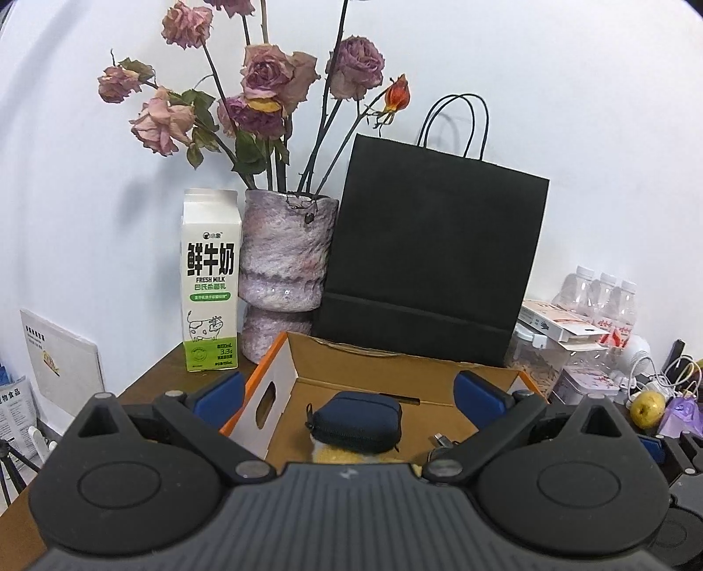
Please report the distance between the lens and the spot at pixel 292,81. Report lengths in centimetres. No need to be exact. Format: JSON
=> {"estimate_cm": 26}
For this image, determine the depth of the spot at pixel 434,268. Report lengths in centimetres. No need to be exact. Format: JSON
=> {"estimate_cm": 39}
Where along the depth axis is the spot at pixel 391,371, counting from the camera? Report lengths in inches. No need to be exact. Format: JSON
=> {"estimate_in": 16}
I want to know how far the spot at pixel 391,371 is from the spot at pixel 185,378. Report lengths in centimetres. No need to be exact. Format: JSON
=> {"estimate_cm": 27}
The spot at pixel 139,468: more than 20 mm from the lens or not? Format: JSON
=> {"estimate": true}
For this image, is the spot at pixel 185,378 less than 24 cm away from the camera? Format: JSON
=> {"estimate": false}
